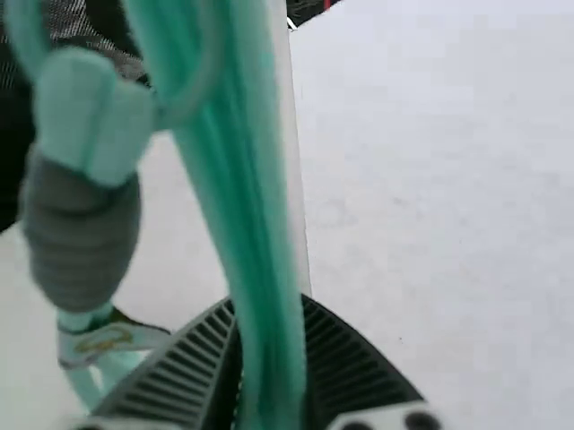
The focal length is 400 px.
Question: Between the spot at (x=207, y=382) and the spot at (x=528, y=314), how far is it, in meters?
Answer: 0.193 meters

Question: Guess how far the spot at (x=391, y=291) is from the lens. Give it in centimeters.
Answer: 24.9 centimeters

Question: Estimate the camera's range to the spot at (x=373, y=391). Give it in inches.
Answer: 3.3 inches

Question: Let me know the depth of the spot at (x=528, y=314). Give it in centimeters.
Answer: 21.4 centimeters

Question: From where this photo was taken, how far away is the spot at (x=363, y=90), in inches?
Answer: 14.8 inches

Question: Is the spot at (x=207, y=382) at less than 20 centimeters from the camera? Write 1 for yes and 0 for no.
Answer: 1

